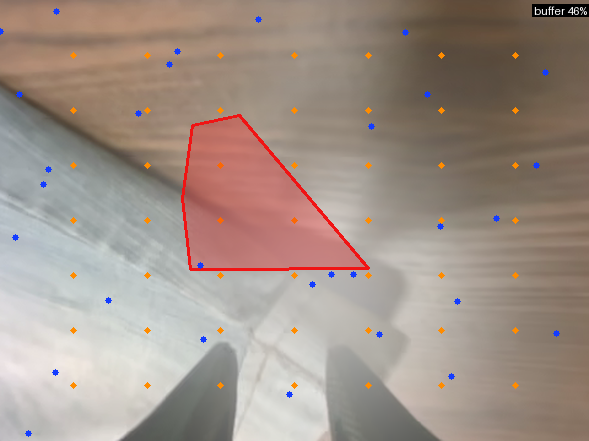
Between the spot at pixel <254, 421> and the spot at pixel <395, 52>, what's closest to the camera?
spot at pixel <395, 52>
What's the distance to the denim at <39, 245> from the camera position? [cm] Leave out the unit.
13.4
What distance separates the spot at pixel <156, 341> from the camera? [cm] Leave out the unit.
14.3
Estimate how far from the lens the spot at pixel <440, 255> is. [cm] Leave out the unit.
10.7
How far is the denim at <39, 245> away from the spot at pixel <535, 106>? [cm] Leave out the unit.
15.0
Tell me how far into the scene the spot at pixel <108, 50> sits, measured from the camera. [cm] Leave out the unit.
9.6
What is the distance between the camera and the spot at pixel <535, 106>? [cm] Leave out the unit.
8.3
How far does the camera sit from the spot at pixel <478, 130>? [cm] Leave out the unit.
8.8
